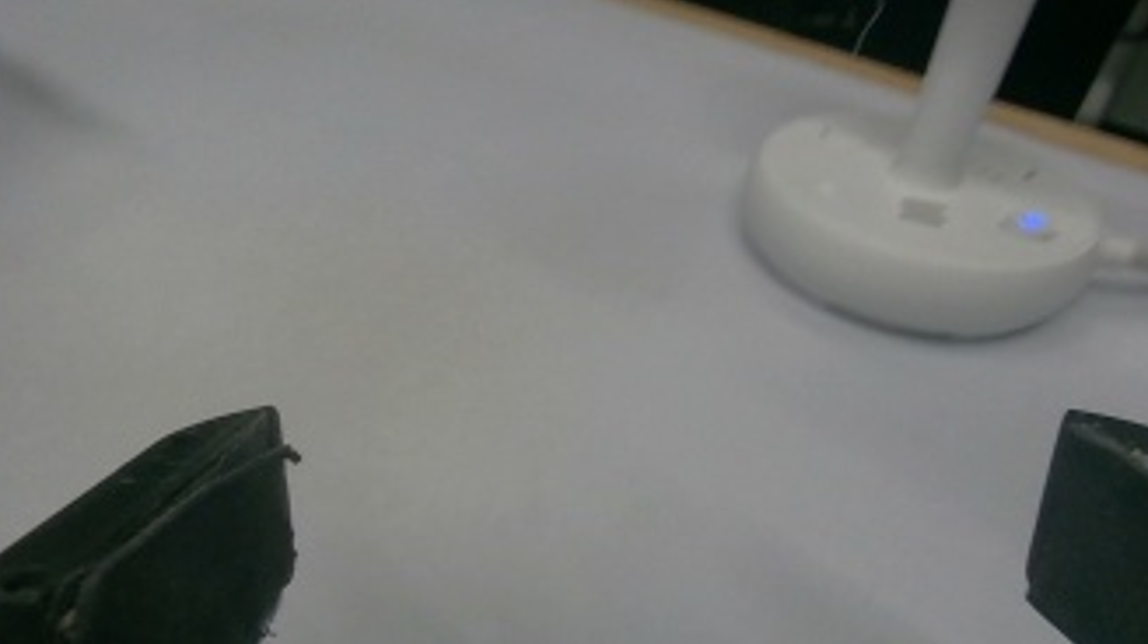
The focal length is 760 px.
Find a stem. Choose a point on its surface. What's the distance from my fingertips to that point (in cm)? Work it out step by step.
Where the fingertips would meet: at (640, 439), depth: about 11.2 cm
Stem: at (957, 82), depth: about 23.5 cm
Forward = object depth - fingertip depth = 23.5 - 11.2 = 12.3 cm
Right of the fingertips: about 10.9 cm
Down from the fingertips: about -10.4 cm
Distance = sqrt(forward^2 + right^2 + down^2) = sqrt(12.3^2 + 10.9^2 + (-10.4)^2) = 19.4 cm
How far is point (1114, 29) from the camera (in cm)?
144.9
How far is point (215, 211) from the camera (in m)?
0.272
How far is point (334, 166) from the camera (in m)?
0.303
